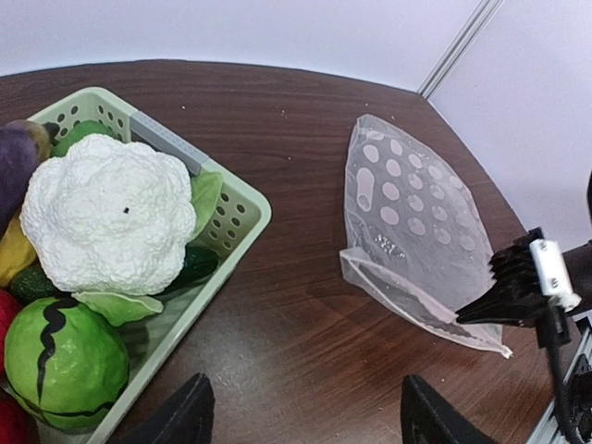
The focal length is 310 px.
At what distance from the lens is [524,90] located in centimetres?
53.5

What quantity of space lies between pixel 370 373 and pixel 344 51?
587 millimetres

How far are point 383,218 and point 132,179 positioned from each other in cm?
29.3

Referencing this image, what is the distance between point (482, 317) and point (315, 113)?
0.369 metres

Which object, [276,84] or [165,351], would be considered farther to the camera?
[276,84]

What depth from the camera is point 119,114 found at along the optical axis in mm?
214

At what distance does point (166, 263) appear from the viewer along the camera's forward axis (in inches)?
6.79

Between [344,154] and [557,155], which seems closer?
[344,154]

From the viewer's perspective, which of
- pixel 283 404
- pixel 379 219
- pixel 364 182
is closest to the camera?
pixel 283 404

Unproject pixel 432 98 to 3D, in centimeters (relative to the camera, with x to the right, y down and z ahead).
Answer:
(35.1, -36.3, 74.8)

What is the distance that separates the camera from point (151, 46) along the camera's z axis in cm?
40.1

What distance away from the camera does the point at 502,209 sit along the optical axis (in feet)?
1.807

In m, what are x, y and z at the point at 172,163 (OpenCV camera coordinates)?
(-0.086, -0.045, 0.189)

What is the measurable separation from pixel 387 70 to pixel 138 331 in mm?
718

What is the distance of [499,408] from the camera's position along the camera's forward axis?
28.4 cm

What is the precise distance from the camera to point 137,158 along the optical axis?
159 millimetres

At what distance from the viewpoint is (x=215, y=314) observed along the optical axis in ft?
0.784
